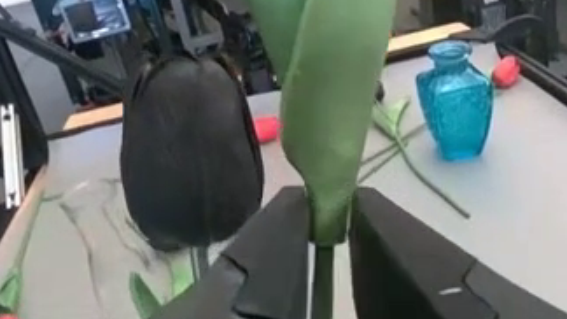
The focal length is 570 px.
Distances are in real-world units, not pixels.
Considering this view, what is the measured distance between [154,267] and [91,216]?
0.518 ft

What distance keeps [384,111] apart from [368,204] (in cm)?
68.1

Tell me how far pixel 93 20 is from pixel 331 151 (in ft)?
9.191

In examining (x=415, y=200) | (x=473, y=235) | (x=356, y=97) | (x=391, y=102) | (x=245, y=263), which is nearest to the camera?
(x=245, y=263)

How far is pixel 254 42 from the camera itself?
0.819m

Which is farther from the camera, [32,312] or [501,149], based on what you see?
[501,149]

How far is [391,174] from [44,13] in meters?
2.497

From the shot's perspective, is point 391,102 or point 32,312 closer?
point 32,312

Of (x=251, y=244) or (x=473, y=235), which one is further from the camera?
(x=473, y=235)

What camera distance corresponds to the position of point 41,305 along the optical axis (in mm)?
572

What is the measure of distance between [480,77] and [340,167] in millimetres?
537

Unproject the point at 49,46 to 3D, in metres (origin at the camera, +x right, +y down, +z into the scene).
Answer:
(-0.332, -0.160, 0.787)

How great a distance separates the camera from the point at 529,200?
55.6 cm

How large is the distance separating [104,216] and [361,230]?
63.5cm

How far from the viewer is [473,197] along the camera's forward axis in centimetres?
57.9

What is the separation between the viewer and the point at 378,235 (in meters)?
0.086

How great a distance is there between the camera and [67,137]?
2.902ft

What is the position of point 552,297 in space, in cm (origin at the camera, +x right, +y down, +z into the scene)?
(20.9, 10.6, 45.2)

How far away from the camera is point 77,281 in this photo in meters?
0.592

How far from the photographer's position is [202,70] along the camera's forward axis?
0.125 meters

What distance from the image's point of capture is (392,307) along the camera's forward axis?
0.082 m

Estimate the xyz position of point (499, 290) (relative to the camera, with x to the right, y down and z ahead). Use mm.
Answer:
(25, 15, 68)

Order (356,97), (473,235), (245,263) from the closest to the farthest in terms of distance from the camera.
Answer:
(245,263) → (356,97) → (473,235)
